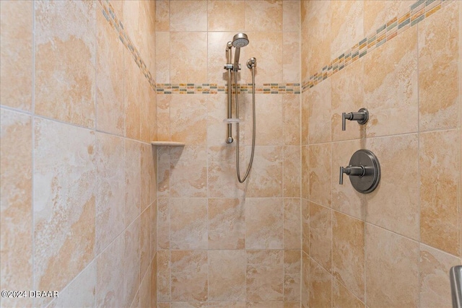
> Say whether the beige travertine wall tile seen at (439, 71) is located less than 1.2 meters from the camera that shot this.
Yep
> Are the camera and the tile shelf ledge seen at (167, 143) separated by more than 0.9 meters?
Yep
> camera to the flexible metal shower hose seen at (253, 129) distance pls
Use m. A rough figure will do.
1.8 meters
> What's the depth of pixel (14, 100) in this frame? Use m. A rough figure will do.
0.7 meters
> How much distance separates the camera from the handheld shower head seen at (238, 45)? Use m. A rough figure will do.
1.6 meters
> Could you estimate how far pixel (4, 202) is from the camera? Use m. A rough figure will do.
0.6 meters
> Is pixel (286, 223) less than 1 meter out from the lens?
Nope
